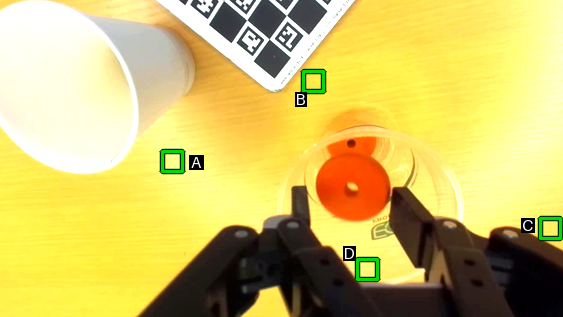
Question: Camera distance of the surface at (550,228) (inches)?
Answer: approximately 10.9 in

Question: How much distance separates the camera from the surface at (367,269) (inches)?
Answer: approximately 12.7 in

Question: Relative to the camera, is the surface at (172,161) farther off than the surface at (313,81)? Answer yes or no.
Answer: yes

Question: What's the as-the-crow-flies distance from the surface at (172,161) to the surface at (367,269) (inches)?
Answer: approximately 8.2 in

